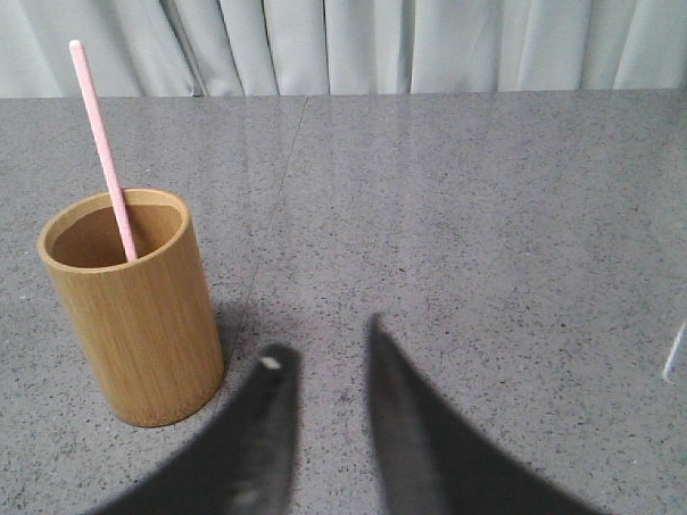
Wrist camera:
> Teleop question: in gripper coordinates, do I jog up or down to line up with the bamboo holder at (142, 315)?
down
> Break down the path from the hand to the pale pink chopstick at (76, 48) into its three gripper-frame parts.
5.6 in to the left, then 2.1 in up, then 9.3 in forward
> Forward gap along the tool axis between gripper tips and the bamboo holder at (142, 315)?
6.7 in
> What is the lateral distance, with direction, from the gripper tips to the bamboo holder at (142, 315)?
3.9 in to the left
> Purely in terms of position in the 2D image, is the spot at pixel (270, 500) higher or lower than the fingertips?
lower
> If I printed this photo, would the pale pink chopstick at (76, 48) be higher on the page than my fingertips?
yes
